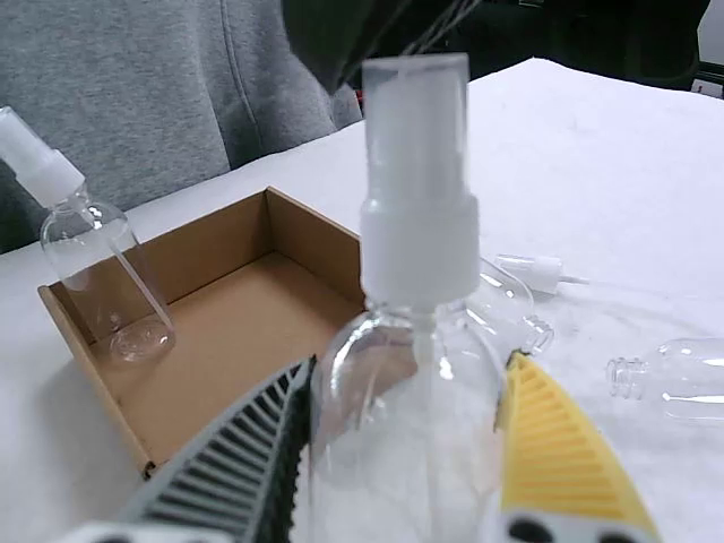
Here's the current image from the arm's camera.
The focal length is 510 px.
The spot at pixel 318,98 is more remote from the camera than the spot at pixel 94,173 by 116mm.
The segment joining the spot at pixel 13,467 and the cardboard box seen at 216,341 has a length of 131mm.
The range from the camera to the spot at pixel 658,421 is 262mm.
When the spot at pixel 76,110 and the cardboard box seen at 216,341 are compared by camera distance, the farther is the spot at pixel 76,110.
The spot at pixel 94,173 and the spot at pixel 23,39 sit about 121mm from each other.
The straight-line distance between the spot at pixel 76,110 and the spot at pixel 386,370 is 449mm.
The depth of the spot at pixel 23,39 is 398mm.
